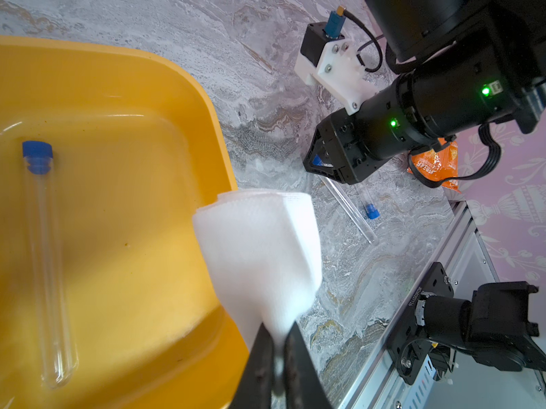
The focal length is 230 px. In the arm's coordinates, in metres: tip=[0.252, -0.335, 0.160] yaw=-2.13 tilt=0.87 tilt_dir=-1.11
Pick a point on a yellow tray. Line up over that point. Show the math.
Yellow tray: at (60, 46)
Spot straight below the gripper: (198, 292)
Offset right in the image ≈ -0.109 m
Offset up in the image ≈ 0.148 m
Image right, in the arm's axes = (cos(yaw), sin(yaw)) = (cos(-2.13), sin(-2.13)) = (-0.531, -0.848)
Image up, in the arm's axes = (-sin(yaw), cos(yaw)) = (0.848, -0.531)
Move = offset right · image right + offset up · image up = -0.109 · (-0.531, -0.848) + 0.148 · (0.848, -0.531) = (0.183, 0.014) m
New position = tip + move = (0.252, -0.335) + (0.183, 0.014) = (0.435, -0.321) m
Length of the move = √(0.183² + 0.014²) = 0.184 m
Lined up before moving (within 0.02 m)? 0.184 ≥ 0.02, so no
